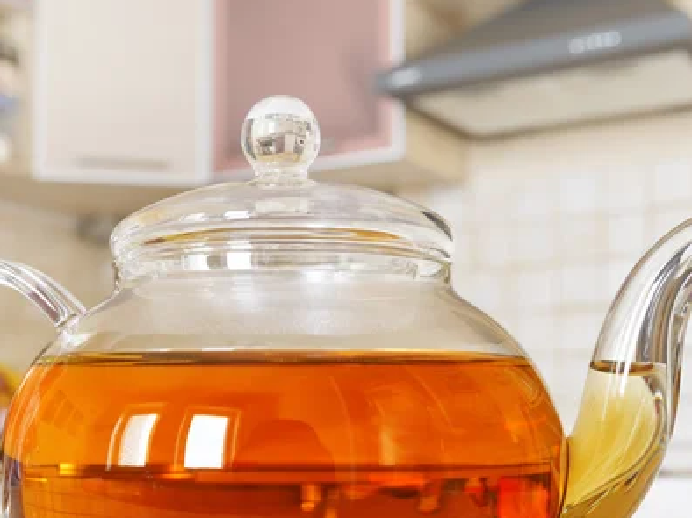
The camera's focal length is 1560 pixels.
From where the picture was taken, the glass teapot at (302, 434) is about 336 millimeters away.
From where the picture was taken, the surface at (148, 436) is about 348 millimeters away.
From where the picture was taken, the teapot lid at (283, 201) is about 370 millimeters away.
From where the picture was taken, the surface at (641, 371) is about 389 millimeters away.
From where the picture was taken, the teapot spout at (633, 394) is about 387 millimeters away.
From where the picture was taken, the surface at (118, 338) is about 372 millimeters away.
